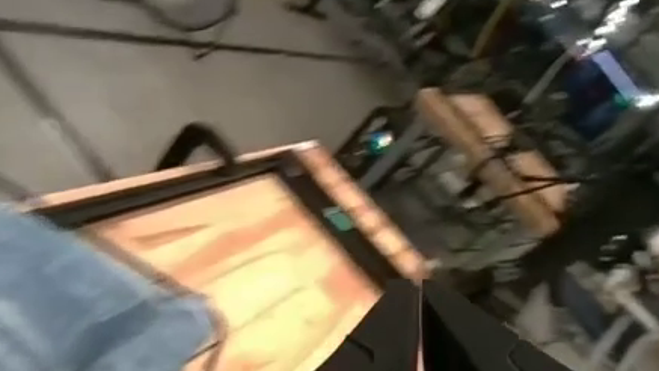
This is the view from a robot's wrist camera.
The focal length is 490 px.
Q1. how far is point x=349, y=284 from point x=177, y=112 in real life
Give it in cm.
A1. 183.1

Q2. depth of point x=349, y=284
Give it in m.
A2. 0.719

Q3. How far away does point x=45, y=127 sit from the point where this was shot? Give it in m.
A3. 1.801

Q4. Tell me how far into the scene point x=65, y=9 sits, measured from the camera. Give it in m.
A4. 2.362

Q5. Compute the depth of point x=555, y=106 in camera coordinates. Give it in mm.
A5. 3050

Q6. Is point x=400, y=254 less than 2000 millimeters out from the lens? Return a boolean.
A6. true

